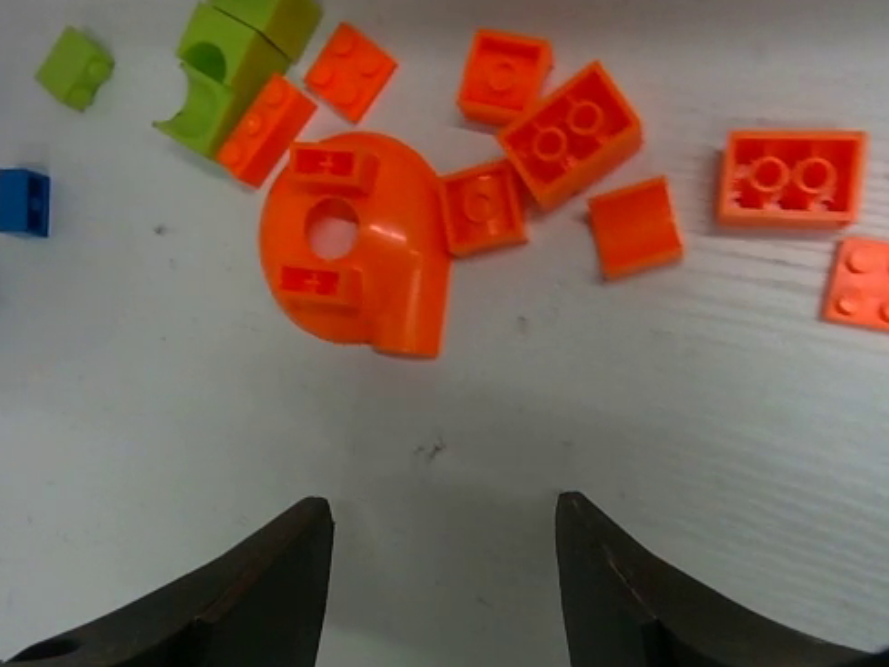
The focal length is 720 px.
Input: Should a planner that only sees the right half of the picture be able to grasp the small lime green lego at (77,64)?
Output: no
Input: With x increasing rightward in the image, would sorting the list [the small lime green lego at (77,64), the small orange lego at (352,70)] by ascending x leave it unchanged?
Output: yes
